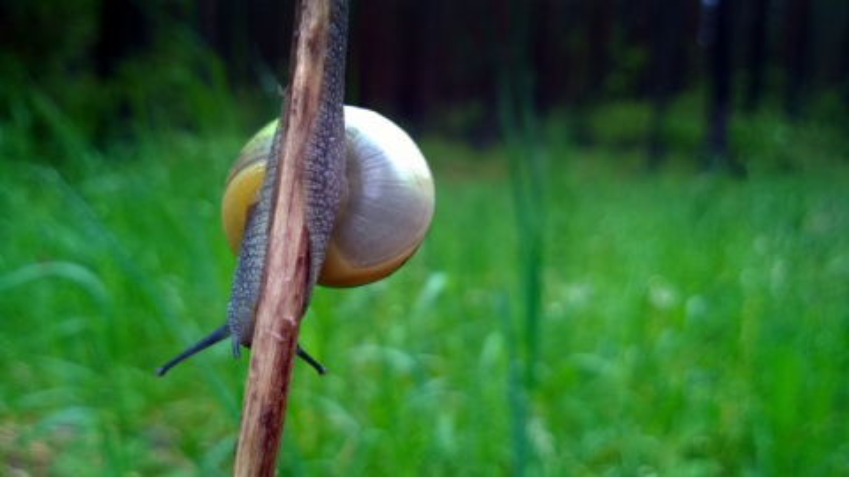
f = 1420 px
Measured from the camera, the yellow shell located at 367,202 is 14.5 cm away.
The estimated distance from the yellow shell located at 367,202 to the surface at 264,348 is 2.8 cm.
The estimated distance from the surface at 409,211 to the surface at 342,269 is 0.9 cm.
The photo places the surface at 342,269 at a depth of 14.4 cm.
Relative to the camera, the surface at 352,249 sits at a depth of 14.4 cm.
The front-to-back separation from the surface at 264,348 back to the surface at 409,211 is 2.4 cm.
